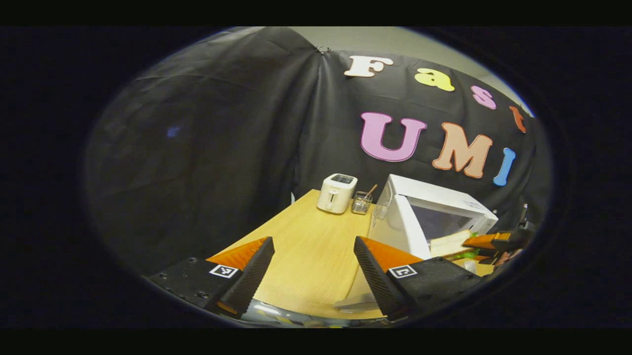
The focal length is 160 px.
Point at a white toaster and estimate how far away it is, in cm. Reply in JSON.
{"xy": [336, 193], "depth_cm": 61.3}
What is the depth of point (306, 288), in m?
0.28
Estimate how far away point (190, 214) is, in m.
0.39
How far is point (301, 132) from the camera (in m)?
0.81
